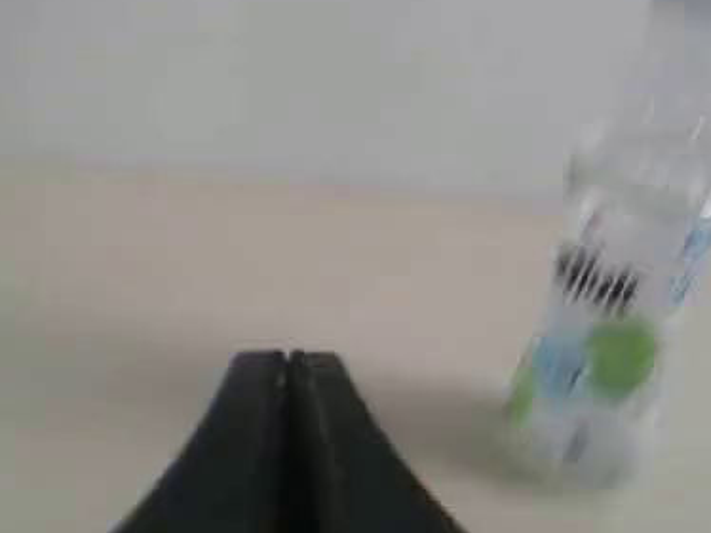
* **the bottle at pixel x=624, y=273 z distance from camera:** 0.403 m.
* **pixel x=529, y=467 observed depth:** 0.451 m.
* **range pixel x=502, y=520 to pixel x=470, y=301:** 0.172 m.
* **camera range to pixel x=527, y=225:** 0.664 m.
* **sensor-to-pixel x=694, y=339 distance:** 0.566 m.
* **depth reading for pixel x=151, y=305:** 0.517 m.
* **camera-to-pixel x=476, y=516 distance:** 0.418 m.
* **pixel x=502, y=520 or pixel x=470, y=301 nearer camera:** Pixel x=502, y=520.
